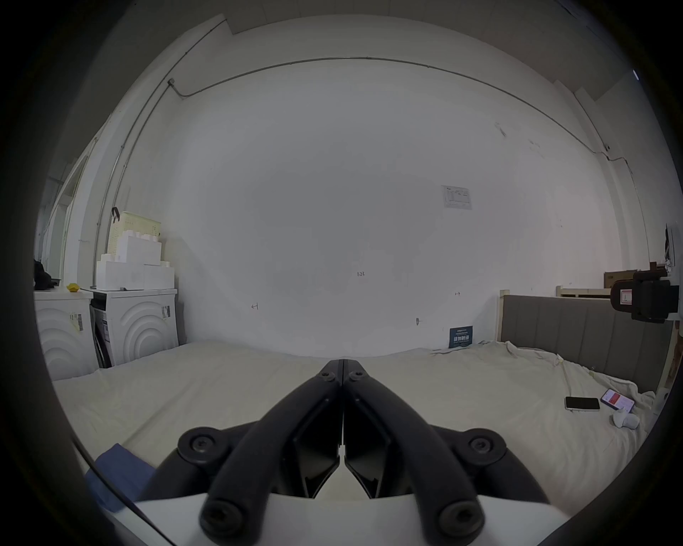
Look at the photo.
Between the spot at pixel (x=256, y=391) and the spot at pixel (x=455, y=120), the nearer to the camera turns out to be the spot at pixel (x=256, y=391).
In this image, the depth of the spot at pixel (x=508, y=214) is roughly 1128 millimetres.
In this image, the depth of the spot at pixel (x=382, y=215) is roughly 1165 millimetres.
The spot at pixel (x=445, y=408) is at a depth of 480 millimetres.
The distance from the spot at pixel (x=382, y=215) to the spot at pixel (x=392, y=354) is 814 millimetres.
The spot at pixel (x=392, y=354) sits 1053 millimetres from the camera.
